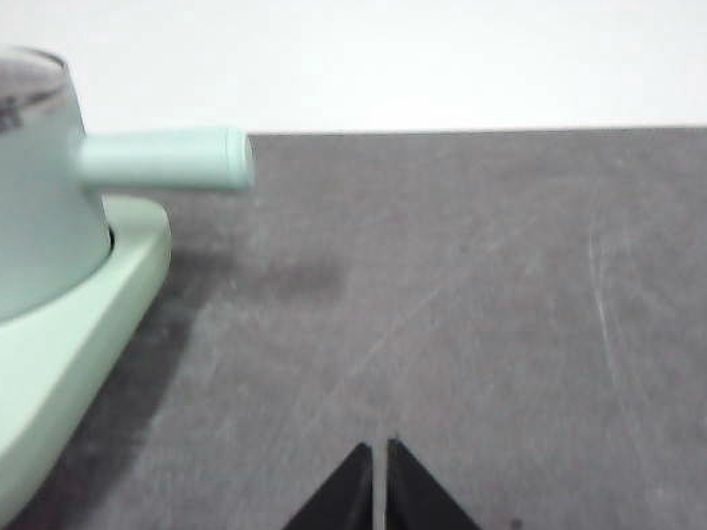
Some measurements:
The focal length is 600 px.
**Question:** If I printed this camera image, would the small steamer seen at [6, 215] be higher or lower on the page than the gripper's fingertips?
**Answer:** Higher.

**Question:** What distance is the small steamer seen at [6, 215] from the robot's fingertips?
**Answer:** 22.1 cm.

